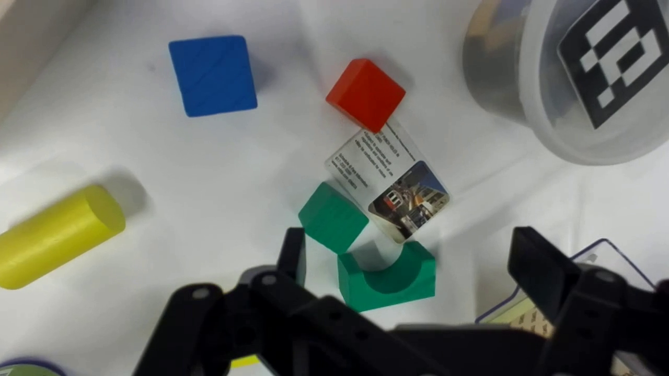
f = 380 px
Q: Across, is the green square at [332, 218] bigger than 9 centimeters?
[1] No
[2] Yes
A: [1]
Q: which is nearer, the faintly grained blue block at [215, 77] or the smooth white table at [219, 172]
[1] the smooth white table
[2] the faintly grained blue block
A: [2]
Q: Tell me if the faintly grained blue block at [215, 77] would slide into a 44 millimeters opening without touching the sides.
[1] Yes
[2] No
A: [1]
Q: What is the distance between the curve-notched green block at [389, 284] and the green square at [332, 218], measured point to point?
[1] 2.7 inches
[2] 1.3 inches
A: [1]
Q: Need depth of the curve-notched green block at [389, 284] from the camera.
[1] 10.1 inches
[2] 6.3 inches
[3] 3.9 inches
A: [1]
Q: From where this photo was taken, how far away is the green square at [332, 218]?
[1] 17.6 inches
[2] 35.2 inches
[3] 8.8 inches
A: [3]
